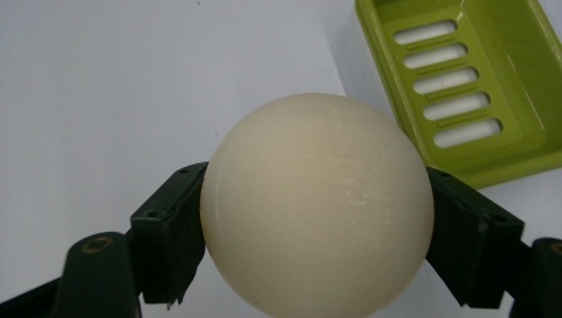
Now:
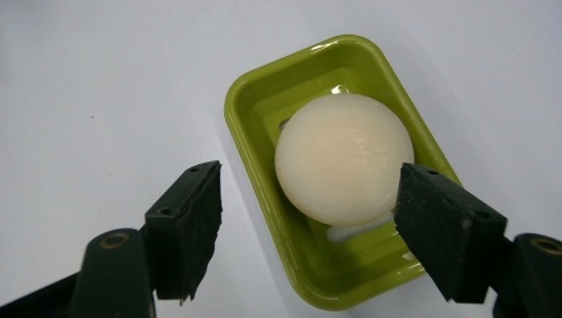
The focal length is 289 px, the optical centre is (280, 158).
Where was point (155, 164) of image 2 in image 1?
[259, 62]
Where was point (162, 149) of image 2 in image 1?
[266, 48]
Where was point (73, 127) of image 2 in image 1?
[175, 16]
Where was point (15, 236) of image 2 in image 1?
[112, 110]
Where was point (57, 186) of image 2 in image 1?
[157, 69]
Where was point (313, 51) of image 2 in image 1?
out of view
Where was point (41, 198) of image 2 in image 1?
[140, 78]
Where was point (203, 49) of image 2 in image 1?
out of view
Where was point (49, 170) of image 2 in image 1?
[149, 53]
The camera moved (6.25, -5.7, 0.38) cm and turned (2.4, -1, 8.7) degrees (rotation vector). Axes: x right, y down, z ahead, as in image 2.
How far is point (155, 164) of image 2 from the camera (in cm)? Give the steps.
Match in image 1: (259, 62)
Lens distortion: small
Corrected for the turn = (259, 62) rotated by (-2.4, 1, -8.7) degrees = (251, 79)
Shift in x = 251 - 155 = 96 px
Pixels from centre = 251 - 280 = -29 px
Depth = (focal length * move right - pixels from centre * move ahead) / shift = (289 * 6.25 - (-29) * 0.38) / 96 = (1806.25 - (-11.02)) / 96 = 1817.27 / 96 = 18.9 cm
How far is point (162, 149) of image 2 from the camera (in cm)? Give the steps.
Match in image 1: (266, 48)
Lens distortion: small
Corrected for the turn = (266, 48) rotated by (-2.4, 1, -8.7) degrees = (256, 65)
Shift in x = 256 - 162 = 94 px
Pixels from centre = 256 - 280 = -24 px
Depth = (focal length * move right - pixels from centre * move ahead) / shift = (289 * 6.25 - (-24) * 0.38) / 94 = (1806.25 - (-9.12)) / 94 = 1815.37 / 94 = 19.3 cm
